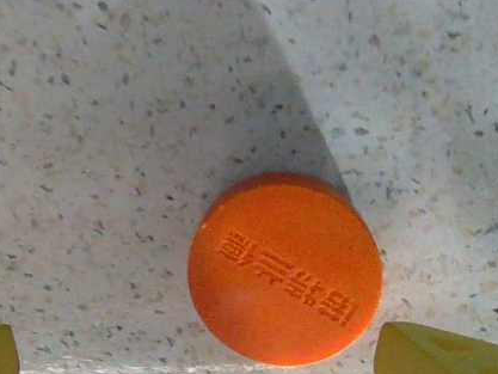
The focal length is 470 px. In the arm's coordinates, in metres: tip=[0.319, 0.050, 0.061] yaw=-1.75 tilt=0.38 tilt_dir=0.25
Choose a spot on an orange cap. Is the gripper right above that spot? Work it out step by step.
Orange cap: at (286, 286)
Going straight down, the gripper lands at: (214, 288)
Gap right in the picture ≈ 0.018 m
Gap up in the picture ≈ 0.002 m
Picture right, in the arm's axes = (cos(yaw), sin(yaw)) = (cos(-1.75), sin(-1.75)) = (-0.178, -0.984)
Picture up, in the arm's axes = (-sin(yaw), cos(yaw)) = (0.984, -0.178)
Move = gap right * picture right + gap up * picture up = 0.018 * (-0.178, -0.984) + 0.002 * (0.984, -0.178) = (-0.001, -0.018) m
Goal = tip + move = (0.319, 0.050) + (-0.001, -0.018) = (0.318, 0.032) m
Length of the move = sqrt((-0.001)^2 + (-0.018)^2) = 0.018 m
Lined up (within 0.02 m)? 0.018 < 0.02, so yes
